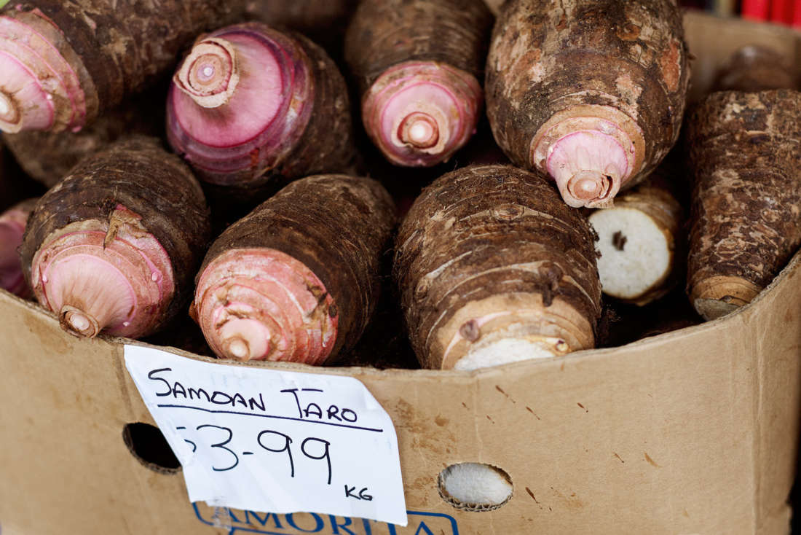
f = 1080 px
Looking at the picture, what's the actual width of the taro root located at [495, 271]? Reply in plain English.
I'd estimate 12.1 cm.
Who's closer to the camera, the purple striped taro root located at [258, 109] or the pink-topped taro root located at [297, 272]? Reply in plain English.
Should be the pink-topped taro root.
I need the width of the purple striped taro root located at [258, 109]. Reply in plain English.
Somewhere near 10.8 cm.
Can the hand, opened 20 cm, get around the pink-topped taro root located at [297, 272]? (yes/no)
yes
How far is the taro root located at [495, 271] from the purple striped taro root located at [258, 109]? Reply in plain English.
Roughly 20.7 cm in a straight line.
